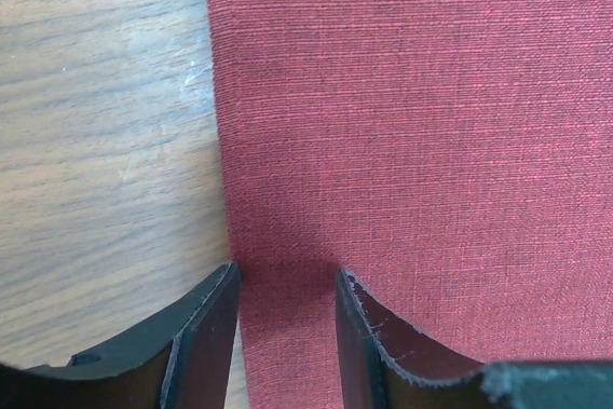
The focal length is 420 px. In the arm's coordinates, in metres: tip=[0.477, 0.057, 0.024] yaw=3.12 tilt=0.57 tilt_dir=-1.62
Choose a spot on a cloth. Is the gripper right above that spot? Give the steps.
Cloth: pixel (430, 106)
Going straight down, the gripper lands at: (286, 266)
Error right in the picture ≈ 0.049 m
Error up in the picture ≈ 0.059 m
Picture right, in the arm's axes = (cos(yaw), sin(yaw)) = (cos(3.12), sin(3.12)) = (-1.000, 0.022)
Picture up, in the arm's axes = (-sin(yaw), cos(yaw)) = (-0.022, -1.000)
Move = error right * picture right + error up * picture up = 0.049 * (-1.000, 0.022) + 0.059 * (-0.022, -1.000) = (-0.050, -0.058) m
Goal = tip + move = (0.477, 0.057) + (-0.050, -0.058) = (0.427, -0.001) m
Length of the move = sqrt((-0.050)^2 + (-0.058)^2) = 0.077 m
Lined up (within 0.02 m)? 0.077 >= 0.02, so no
